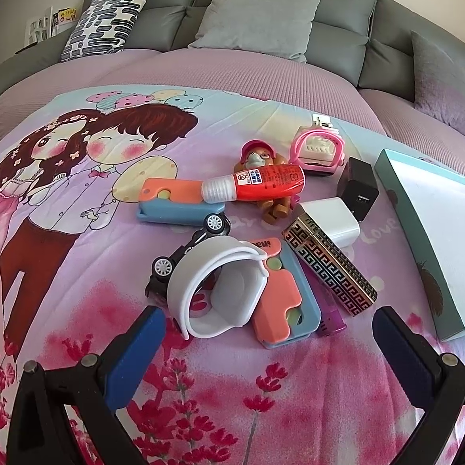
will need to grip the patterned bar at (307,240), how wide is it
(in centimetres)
2.3 cm

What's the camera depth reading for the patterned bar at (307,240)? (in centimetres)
16.1 cm

